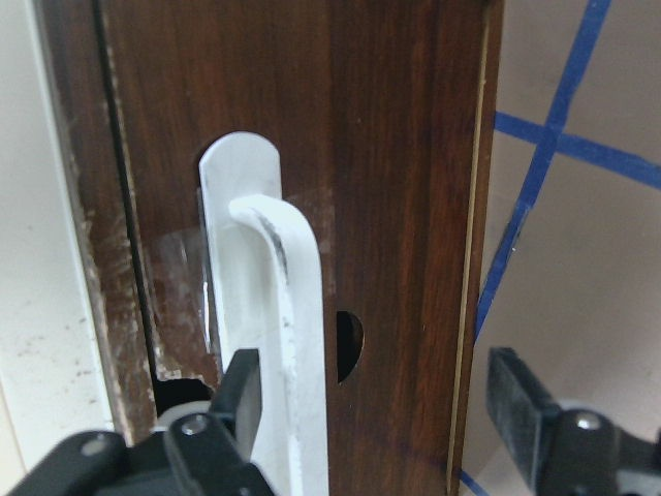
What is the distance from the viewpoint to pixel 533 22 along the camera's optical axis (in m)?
0.231

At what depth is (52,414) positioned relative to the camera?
15.1cm

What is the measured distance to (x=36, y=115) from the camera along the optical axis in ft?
0.422

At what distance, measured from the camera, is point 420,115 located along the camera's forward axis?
0.221 m

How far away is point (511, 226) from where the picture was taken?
265 millimetres

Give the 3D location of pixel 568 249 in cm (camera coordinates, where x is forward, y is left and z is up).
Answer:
(24.4, -11.7, -0.2)

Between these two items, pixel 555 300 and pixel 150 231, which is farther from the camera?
pixel 555 300

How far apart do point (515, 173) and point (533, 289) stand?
6.4 centimetres

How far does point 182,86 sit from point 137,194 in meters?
0.035

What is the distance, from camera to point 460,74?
0.233 m

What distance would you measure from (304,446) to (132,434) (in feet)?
0.191

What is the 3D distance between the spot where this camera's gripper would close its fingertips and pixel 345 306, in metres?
0.062

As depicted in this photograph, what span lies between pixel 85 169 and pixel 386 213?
0.128 metres

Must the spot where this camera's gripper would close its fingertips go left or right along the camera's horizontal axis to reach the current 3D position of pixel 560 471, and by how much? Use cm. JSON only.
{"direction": "right", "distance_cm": 2.5}

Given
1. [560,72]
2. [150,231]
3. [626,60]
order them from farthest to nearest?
[560,72], [626,60], [150,231]

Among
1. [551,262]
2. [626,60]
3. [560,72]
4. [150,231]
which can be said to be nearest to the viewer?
[150,231]

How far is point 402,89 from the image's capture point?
0.209 m

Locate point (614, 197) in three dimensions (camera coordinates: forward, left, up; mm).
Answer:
(222, -127, 22)

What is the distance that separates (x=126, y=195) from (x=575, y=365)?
234 millimetres

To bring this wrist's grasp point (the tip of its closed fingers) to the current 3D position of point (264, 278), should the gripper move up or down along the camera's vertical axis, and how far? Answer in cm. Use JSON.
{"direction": "up", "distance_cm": 2.7}

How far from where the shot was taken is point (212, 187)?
155mm

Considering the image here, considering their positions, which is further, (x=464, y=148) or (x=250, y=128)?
(x=464, y=148)

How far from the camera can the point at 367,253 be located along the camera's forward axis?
0.220 metres

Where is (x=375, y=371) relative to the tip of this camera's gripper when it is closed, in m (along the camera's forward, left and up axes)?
(0.087, -0.008, -0.025)

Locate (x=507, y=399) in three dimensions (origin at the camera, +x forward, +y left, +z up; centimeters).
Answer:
(13.1, -4.6, -4.2)

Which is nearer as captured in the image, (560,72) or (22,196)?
(22,196)

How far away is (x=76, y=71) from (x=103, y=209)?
0.038m
